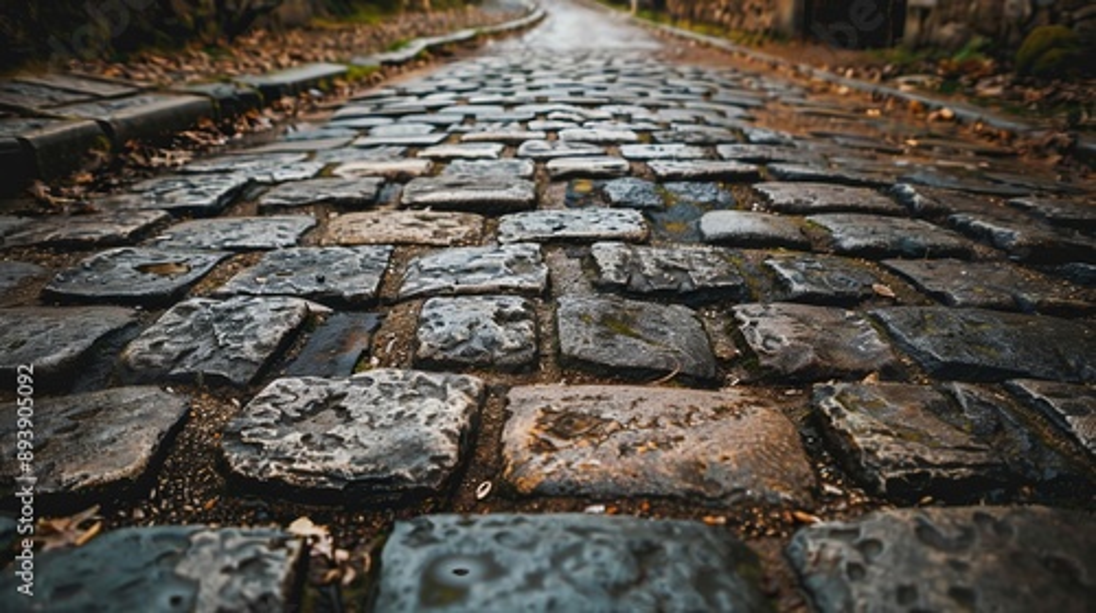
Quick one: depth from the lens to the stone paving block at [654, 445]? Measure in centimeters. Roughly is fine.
51 cm
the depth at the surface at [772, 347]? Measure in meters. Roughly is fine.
0.64 m
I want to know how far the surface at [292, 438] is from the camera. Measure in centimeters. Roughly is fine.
51 cm
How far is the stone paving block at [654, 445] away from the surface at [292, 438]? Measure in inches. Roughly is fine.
9 in
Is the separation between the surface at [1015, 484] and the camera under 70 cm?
yep
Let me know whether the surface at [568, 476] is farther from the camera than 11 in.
yep
